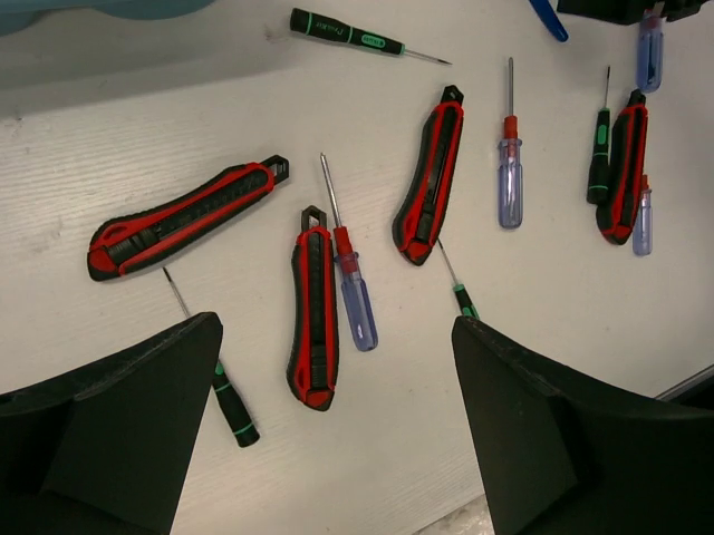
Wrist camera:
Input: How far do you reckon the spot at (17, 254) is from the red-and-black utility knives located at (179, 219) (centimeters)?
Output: 10.9
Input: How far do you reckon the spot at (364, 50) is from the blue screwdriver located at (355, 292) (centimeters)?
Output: 20.4
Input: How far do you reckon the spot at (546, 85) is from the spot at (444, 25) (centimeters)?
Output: 11.8
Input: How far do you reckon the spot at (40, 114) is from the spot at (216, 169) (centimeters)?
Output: 12.1
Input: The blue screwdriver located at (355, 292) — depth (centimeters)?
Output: 35.2
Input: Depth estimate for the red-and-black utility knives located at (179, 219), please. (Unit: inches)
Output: 12.1
